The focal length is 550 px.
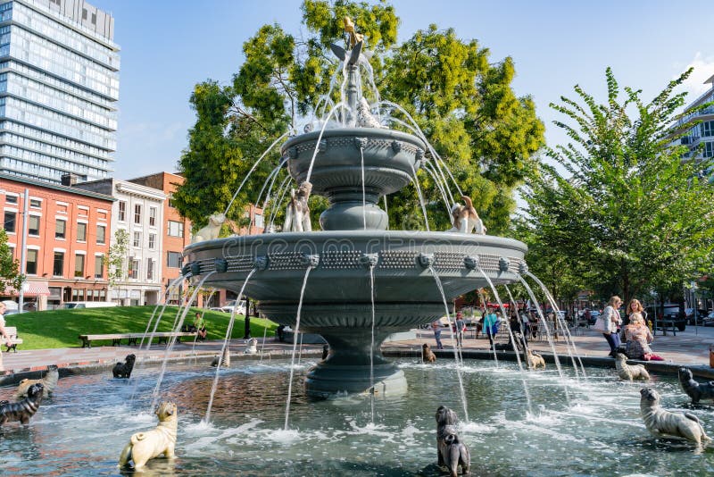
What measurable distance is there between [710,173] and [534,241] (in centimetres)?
665

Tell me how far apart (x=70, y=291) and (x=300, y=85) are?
1496 inches

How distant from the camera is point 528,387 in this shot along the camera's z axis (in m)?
9.49

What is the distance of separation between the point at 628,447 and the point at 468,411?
2229mm

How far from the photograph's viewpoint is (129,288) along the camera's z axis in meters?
58.2

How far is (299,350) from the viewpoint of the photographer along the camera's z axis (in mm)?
15719

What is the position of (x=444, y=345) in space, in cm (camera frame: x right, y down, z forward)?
(354, 429, 2211)

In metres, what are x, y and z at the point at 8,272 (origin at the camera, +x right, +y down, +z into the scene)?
(-20.37, 2.01, 32.09)

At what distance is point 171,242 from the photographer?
6297 centimetres

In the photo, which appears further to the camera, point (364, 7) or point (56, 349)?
point (364, 7)

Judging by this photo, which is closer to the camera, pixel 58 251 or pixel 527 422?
pixel 527 422

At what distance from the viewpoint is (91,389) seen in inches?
384

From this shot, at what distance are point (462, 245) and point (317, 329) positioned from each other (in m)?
2.75

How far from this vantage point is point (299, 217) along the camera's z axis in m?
8.42

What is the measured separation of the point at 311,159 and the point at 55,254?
49989 millimetres

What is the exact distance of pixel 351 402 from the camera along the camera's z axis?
25.8ft

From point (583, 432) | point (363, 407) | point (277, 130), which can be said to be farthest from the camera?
point (277, 130)

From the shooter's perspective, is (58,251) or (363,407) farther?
(58,251)

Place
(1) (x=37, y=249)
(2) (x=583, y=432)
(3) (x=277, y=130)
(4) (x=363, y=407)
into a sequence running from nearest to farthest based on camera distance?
(2) (x=583, y=432) → (4) (x=363, y=407) → (3) (x=277, y=130) → (1) (x=37, y=249)

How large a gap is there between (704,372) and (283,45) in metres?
21.4

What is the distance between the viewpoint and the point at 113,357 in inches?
607

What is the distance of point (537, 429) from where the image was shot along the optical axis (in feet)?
20.6

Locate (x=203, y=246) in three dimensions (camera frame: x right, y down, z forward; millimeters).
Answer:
(-2098, 104, 7527)
